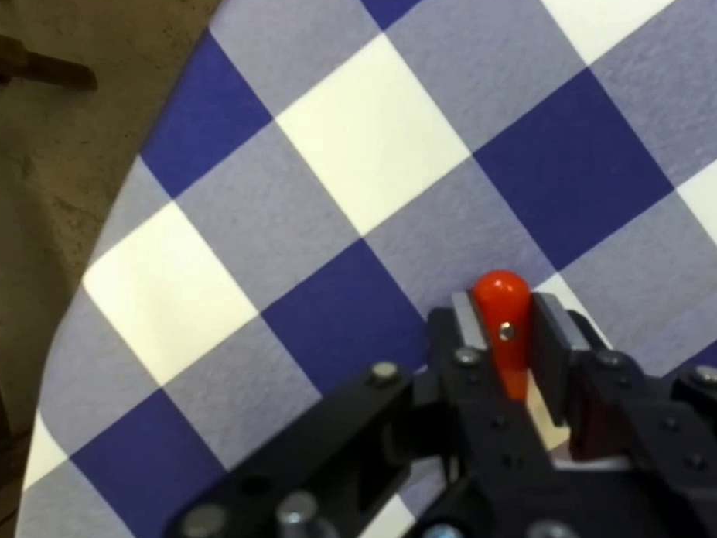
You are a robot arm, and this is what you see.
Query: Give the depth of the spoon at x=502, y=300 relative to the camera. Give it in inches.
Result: about 6.3 in
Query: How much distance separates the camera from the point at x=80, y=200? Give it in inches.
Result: about 37.8 in
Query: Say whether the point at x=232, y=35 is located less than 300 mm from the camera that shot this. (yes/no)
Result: yes
